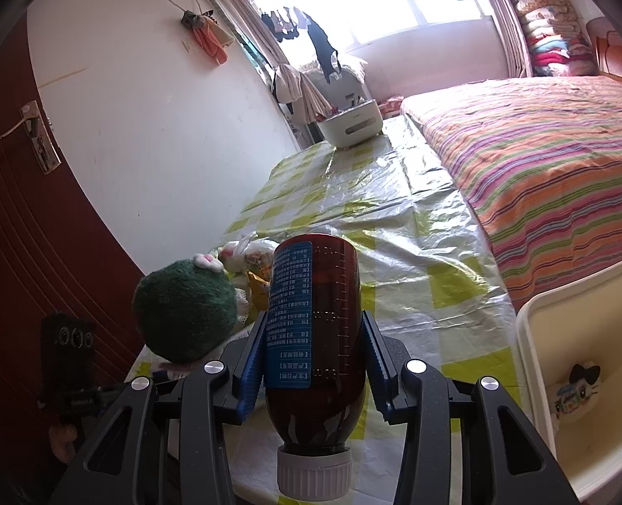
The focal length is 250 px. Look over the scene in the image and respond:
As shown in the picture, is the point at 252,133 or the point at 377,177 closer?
the point at 377,177

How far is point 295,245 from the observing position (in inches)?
4.31

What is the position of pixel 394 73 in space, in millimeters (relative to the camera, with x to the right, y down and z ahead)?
(857, -1874, 2040)

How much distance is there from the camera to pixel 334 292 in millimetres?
98

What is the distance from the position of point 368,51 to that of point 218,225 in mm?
2422

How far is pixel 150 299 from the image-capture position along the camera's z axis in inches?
7.93

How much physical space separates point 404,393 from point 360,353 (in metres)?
0.030

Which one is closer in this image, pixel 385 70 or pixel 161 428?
pixel 161 428

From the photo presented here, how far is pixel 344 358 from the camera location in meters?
0.087

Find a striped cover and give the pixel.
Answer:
(539,153)

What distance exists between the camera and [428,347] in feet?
0.576

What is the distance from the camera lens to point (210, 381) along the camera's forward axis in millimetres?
67

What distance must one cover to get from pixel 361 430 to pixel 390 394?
4.65 inches

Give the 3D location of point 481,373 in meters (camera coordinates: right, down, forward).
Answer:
(0.121, 0.086, 0.134)

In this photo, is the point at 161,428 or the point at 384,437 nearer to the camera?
the point at 161,428

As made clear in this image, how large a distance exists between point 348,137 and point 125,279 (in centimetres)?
73.2

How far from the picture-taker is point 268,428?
175 millimetres

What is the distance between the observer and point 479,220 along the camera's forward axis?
1.016 feet
